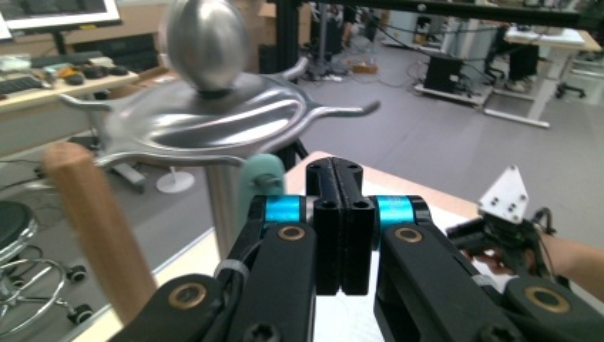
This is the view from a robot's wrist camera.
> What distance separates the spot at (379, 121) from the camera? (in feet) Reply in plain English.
8.7 ft from the camera.
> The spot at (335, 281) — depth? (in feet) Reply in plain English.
Approximately 0.3 ft.
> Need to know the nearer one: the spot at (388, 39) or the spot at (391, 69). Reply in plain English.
The spot at (391, 69) is closest.
